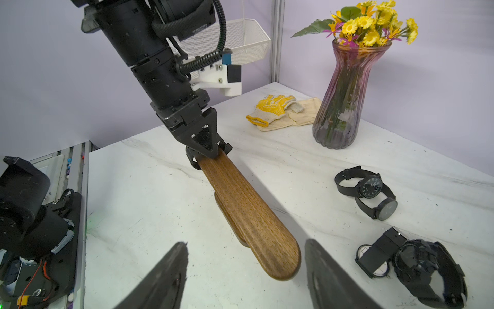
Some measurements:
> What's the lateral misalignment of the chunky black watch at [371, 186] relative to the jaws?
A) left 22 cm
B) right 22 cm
B
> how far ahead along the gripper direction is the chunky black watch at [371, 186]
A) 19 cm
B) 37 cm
A
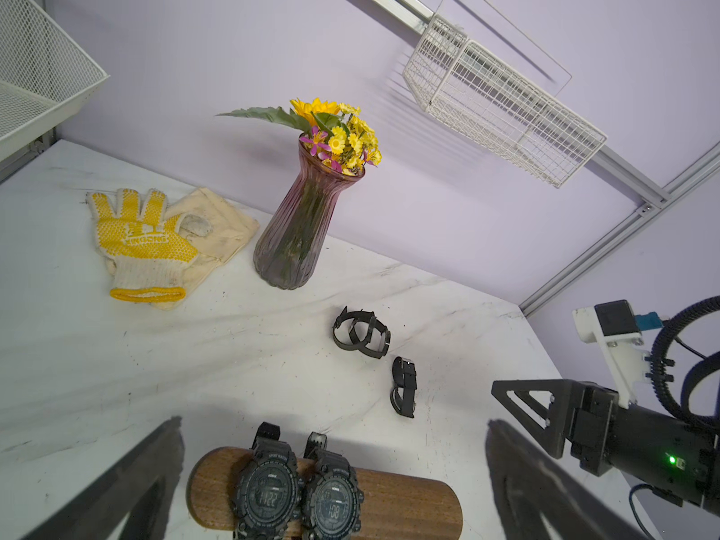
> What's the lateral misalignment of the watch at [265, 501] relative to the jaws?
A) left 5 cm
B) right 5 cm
A
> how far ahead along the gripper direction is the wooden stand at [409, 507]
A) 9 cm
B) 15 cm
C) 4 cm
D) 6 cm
A
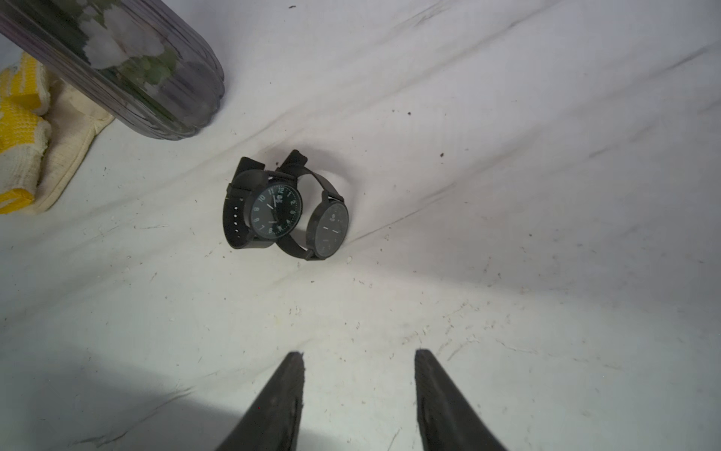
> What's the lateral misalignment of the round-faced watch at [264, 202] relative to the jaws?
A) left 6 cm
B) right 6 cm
A
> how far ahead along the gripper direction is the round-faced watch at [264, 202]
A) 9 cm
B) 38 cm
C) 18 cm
A
